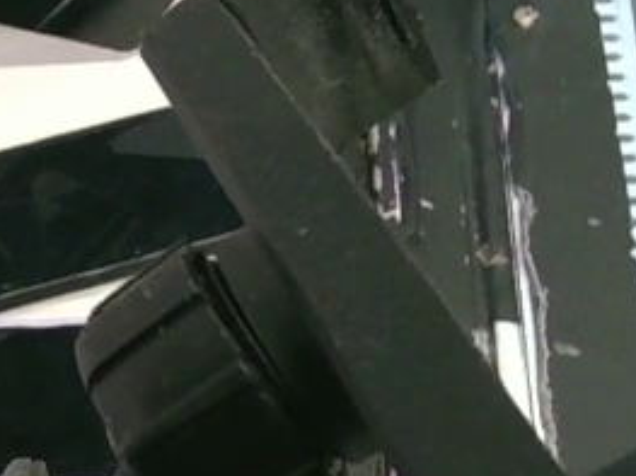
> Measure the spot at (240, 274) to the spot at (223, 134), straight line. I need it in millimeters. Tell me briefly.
distance from the spot at (240, 274) to the spot at (223, 134) is roughly 13 mm
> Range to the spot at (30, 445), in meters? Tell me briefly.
The z-distance from the camera to the spot at (30, 445) is 0.419 m.
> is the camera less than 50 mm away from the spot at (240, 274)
No.
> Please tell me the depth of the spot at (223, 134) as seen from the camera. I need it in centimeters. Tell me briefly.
Along the camera's viewing axis, the spot at (223, 134) is 9.6 cm out.
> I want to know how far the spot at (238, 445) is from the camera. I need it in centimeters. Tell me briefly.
In camera coordinates, the spot at (238, 445) has a depth of 9.3 cm.
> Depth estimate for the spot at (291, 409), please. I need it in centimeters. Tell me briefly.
The range from the camera to the spot at (291, 409) is 9.2 cm.
